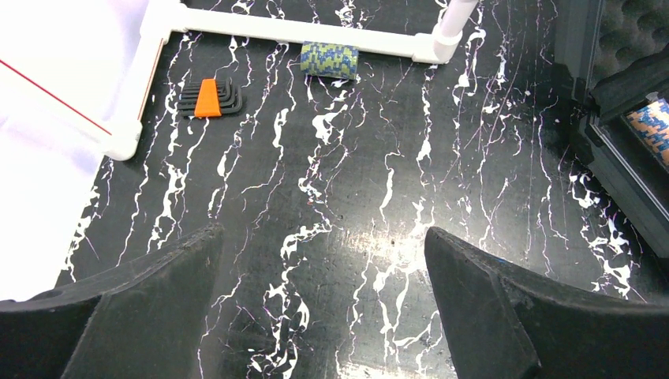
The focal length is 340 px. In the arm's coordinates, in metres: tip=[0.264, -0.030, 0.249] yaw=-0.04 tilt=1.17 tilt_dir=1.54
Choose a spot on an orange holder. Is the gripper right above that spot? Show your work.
Orange holder: at (209, 98)
Spot straight below the gripper: (327, 270)
Offset right in the picture ≈ -0.147 m
Offset up in the picture ≈ 0.206 m
Picture right, in the arm's axes = (cos(yaw), sin(yaw)) = (cos(-0.04), sin(-0.04)) = (0.999, -0.040)
Picture up, in the arm's axes = (-sin(yaw), cos(yaw)) = (0.040, 0.999)
Move = offset right × picture right + offset up × picture up = -0.147 × (0.999, -0.040) + 0.206 × (0.040, 0.999) = (-0.139, 0.212) m
Target = tip + move = (0.264, -0.030) + (-0.139, 0.212) = (0.125, 0.182) m
Distance to move = √((-0.139)² + 0.212²) = 0.254 m
Lined up (within 0.02 m)? 0.254 ≥ 0.02, so no
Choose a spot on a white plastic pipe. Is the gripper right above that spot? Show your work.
White plastic pipe: at (292, 30)
Spot straight below the gripper: (327, 270)
Offset right in the picture ≈ -0.047 m
Offset up in the picture ≈ 0.292 m
Picture right, in the arm's axes = (cos(yaw), sin(yaw)) = (cos(-0.04), sin(-0.04)) = (0.999, -0.040)
Picture up, in the arm's axes = (-sin(yaw), cos(yaw)) = (0.040, 0.999)
Move = offset right × picture right + offset up × picture up = -0.047 × (0.999, -0.040) + 0.292 × (0.040, 0.999) = (-0.035, 0.294) m
Target = tip + move = (0.264, -0.030) + (-0.035, 0.294) = (0.229, 0.264) m
Distance to move = √((-0.035)² + 0.294²) = 0.296 m
Lined up (within 0.02 m)? 0.296 ≥ 0.02, so no
